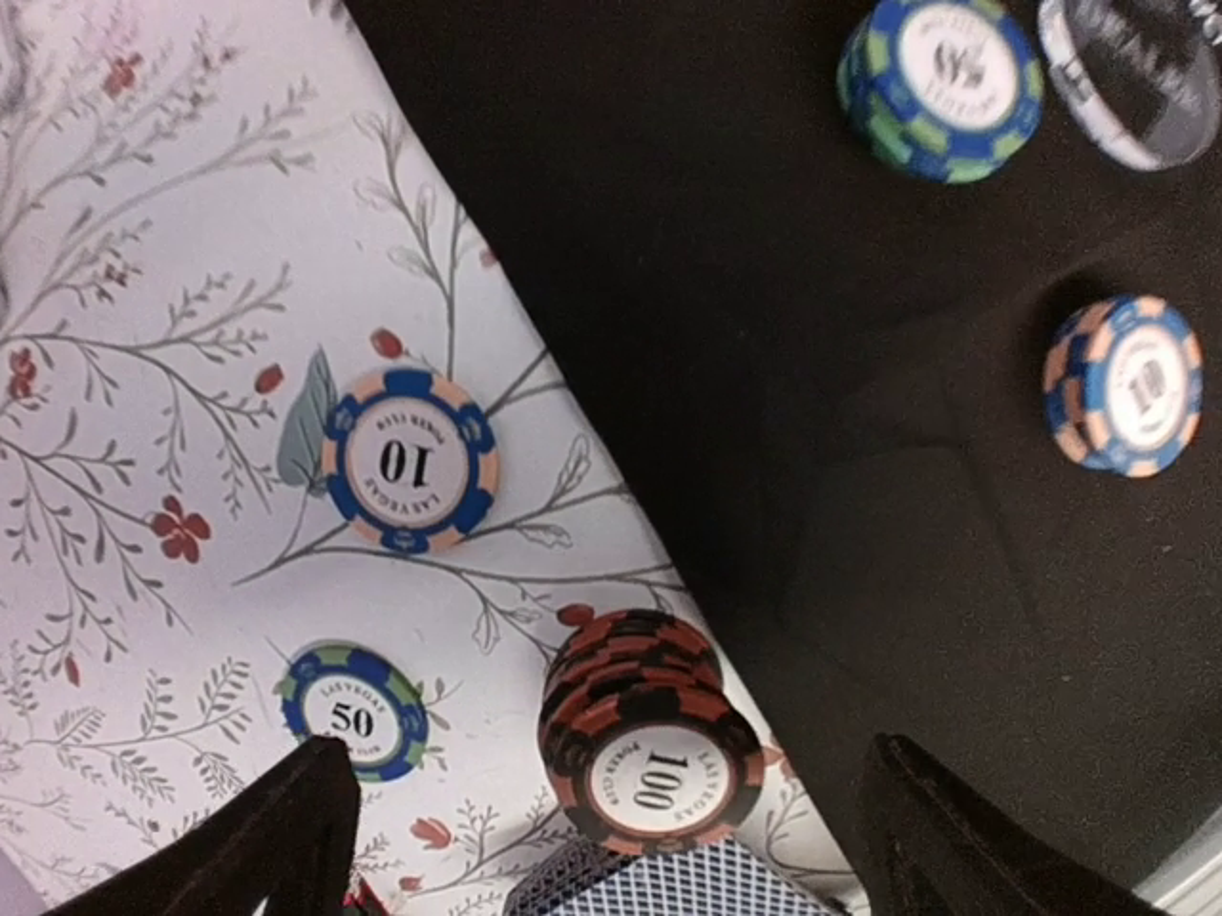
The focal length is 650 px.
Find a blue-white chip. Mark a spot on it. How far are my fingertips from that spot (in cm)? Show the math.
Where the fingertips would meet: at (607, 777), depth ≈ 9.4 cm
Blue-white chip: at (409, 447), depth ≈ 13.3 cm
Ahead = object depth - fingertip depth = 13.3 - 9.4 = 3.9 cm
Right of the fingertips ≈ -4.1 cm
Down from the fingertips ≈ -5.2 cm
Straight-line distance = sqrt(ahead^2 + right^2 + down^2) = sqrt(3.9^2 + (-4.1)^2 + (-5.2)^2) = 7.7 cm
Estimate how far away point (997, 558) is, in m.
0.132
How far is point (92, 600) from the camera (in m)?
0.146
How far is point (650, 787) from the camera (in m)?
0.109
